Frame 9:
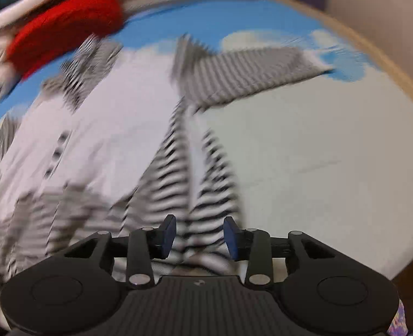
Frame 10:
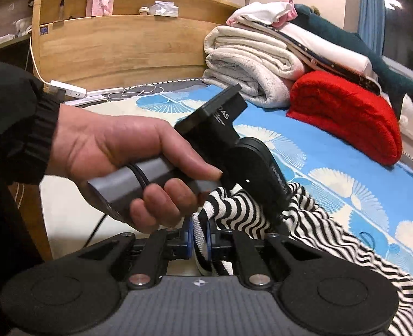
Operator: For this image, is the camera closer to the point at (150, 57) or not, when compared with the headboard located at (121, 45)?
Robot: nope
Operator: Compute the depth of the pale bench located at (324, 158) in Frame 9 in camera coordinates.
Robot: roughly 26.1 centimeters
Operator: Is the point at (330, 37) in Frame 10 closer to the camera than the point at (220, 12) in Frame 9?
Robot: nope
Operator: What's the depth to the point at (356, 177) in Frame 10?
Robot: roughly 52.2 centimeters
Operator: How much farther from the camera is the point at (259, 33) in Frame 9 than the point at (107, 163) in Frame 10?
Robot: 35.3 centimeters
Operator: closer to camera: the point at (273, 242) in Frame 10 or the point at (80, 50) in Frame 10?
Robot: the point at (273, 242) in Frame 10
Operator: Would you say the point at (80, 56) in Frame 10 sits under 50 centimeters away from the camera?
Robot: nope
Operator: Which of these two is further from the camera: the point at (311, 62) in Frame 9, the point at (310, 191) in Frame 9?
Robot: the point at (311, 62) in Frame 9
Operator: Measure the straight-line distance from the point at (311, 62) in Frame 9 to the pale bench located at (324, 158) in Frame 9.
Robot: roughly 29.3 centimeters
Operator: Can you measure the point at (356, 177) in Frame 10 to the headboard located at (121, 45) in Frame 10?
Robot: roughly 115.6 centimeters
